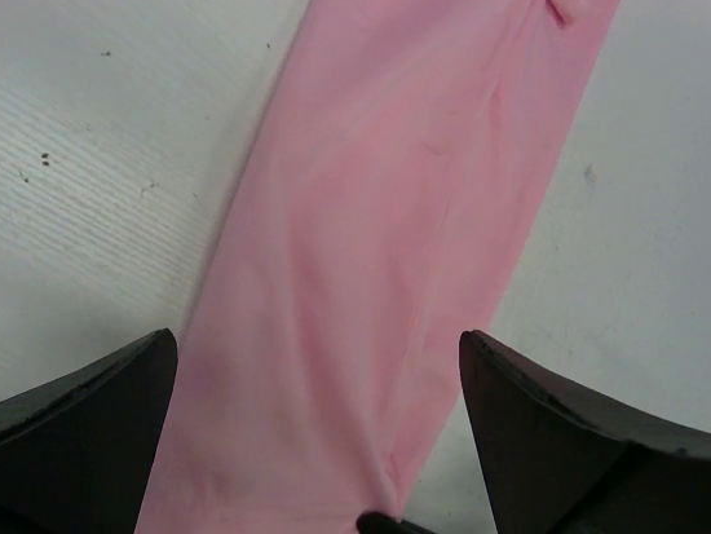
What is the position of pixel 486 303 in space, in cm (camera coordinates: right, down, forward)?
(8.5, 2.4, 33.5)

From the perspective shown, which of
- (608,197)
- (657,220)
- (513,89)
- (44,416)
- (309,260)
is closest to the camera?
(44,416)

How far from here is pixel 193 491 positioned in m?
0.232

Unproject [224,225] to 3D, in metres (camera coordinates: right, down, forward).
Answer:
(-0.062, -0.019, 0.238)

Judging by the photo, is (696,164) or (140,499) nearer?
(140,499)

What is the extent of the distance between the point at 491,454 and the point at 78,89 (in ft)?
0.669

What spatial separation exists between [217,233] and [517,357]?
0.525 feet

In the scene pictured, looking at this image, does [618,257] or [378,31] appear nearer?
[378,31]

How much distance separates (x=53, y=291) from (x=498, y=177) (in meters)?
0.265

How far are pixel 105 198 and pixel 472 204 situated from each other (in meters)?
0.213

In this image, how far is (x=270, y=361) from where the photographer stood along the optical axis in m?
0.252

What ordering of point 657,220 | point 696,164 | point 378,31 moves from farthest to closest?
1. point 696,164
2. point 657,220
3. point 378,31

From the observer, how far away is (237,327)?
242mm

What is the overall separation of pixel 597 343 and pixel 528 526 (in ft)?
1.135

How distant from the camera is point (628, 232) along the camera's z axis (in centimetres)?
42.4

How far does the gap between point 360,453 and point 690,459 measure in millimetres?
244

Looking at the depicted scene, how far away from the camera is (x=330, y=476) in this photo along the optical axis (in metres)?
0.273

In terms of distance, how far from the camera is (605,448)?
70mm

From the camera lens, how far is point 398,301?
29.5cm

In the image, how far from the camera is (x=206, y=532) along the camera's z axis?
235 millimetres

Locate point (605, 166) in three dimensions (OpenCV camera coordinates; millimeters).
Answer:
(195, -78, 403)

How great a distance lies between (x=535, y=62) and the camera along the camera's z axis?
355 mm

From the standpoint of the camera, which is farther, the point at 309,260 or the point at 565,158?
the point at 565,158
